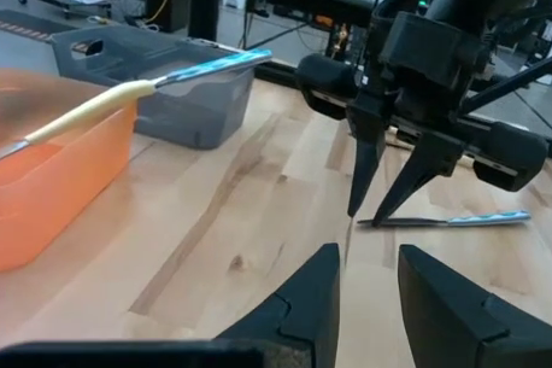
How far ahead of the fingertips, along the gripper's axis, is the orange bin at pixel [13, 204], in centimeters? 10.9
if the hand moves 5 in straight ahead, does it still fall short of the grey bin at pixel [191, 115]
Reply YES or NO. YES.
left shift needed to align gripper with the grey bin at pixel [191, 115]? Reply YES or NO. YES.
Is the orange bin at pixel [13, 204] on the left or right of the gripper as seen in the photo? left
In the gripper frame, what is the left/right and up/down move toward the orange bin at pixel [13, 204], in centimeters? 19.5 left, 2.7 down
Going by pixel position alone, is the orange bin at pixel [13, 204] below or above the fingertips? Above.
